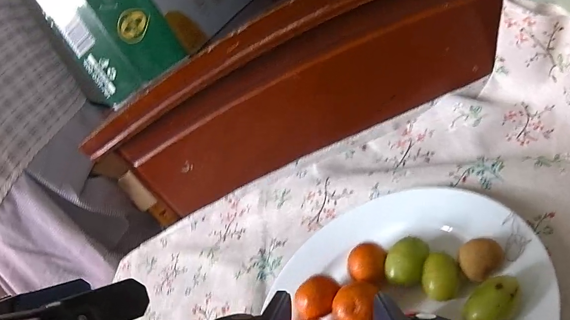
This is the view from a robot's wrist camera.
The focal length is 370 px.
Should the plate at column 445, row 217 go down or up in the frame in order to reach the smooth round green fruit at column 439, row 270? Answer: down
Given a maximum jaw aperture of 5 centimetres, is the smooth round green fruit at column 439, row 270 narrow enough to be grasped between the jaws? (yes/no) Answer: yes
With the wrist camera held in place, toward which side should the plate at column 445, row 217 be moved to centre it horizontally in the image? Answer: left
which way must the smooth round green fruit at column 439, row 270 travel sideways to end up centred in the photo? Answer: left
